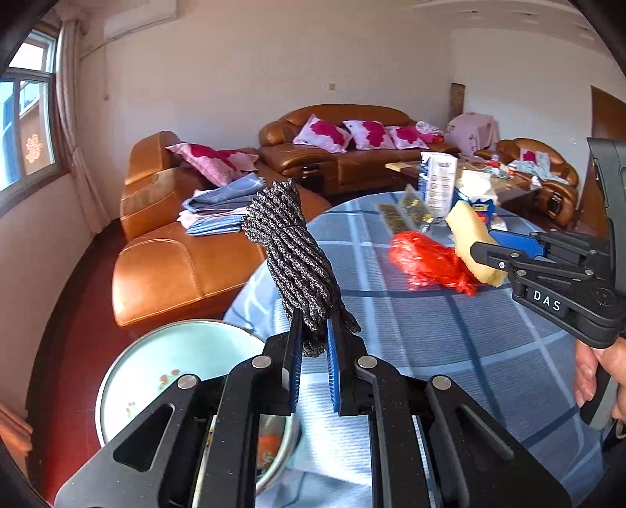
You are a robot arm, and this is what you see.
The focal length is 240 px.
### Figure out the depth difference between the spot at (130, 292) and the closer spot at (364, 449)
No need to be exact.
0.5 metres

### What is the depth value of the spot at (180, 134)? No need to be exact.
1.9 metres

### The spot at (293, 104) and the spot at (466, 126): which is further from the camera?
The spot at (466, 126)

### Who's closer to the camera, the spot at (495, 196) or the spot at (458, 142)?
The spot at (495, 196)

